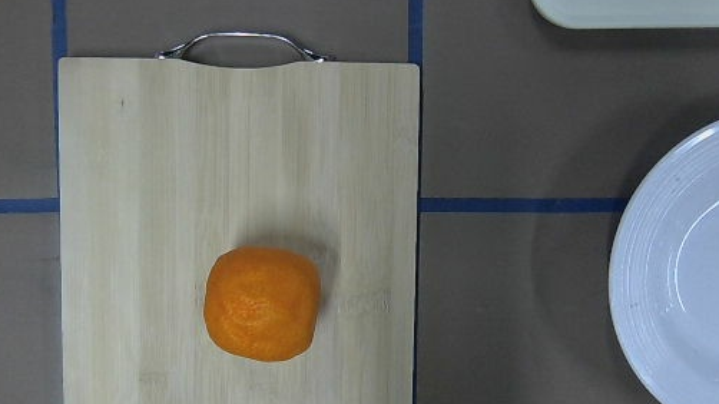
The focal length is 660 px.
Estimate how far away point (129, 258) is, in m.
0.455
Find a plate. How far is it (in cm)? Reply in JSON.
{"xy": [709, 249], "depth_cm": 45.8}
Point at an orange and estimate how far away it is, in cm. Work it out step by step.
Pixel: (259, 290)
Endpoints: (205, 297), (317, 309)
Size in pixels = √((317 - 205)² + (309 - 297)²) = 113 px
Real size ≈ 6.8 cm
Distance = focal length × real size / size in pixels = 660 × 6.8 / 113 = 39.7 cm
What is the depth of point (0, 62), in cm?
45.3
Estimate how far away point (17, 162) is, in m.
0.459
